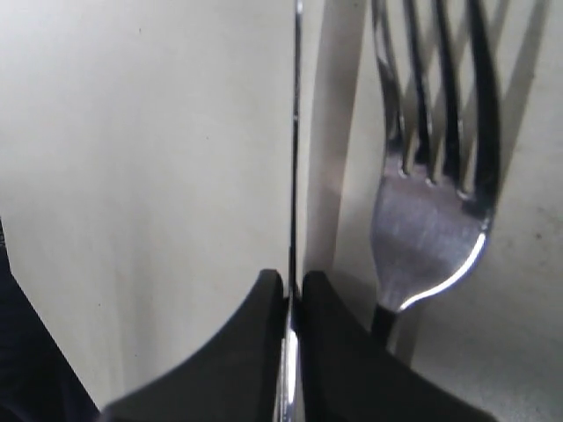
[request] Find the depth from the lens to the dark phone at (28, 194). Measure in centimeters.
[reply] I don't see a dark phone.
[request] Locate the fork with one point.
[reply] (431, 212)
